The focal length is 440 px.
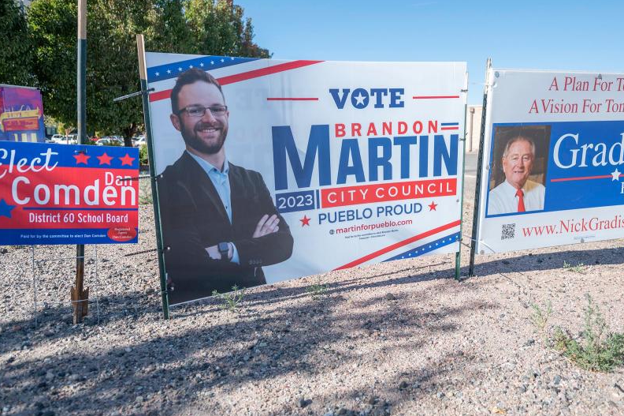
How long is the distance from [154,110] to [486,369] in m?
3.29

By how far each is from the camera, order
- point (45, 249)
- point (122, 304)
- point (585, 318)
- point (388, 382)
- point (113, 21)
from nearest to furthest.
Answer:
1. point (388, 382)
2. point (585, 318)
3. point (122, 304)
4. point (45, 249)
5. point (113, 21)

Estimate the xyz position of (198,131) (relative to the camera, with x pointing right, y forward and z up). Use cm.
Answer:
(-99, 386, 67)

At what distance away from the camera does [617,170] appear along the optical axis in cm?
507

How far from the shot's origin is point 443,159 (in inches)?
183

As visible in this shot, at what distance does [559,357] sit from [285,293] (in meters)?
2.66

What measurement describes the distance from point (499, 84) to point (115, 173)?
3.87m

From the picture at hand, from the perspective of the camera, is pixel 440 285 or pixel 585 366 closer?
pixel 585 366

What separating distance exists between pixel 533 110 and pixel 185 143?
12.0 feet

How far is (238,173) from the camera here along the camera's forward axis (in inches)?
159

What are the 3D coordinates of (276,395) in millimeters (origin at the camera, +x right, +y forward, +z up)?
(-230, 2893, -1220)

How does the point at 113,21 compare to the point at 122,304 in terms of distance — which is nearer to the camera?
the point at 122,304

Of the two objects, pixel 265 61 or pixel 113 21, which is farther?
pixel 113 21

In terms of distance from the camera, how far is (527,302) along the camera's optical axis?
429 cm

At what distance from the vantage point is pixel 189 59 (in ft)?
12.3

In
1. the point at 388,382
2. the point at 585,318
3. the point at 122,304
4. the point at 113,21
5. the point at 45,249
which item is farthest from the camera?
the point at 113,21

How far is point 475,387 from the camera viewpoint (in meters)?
2.88

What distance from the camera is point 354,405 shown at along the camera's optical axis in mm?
2749

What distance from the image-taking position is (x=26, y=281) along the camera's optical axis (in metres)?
5.24

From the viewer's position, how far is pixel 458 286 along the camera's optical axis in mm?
4813

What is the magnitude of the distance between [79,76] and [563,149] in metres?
4.97

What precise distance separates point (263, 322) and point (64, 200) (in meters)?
2.02

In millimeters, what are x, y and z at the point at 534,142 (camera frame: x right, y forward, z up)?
(2494, 4725, 733)
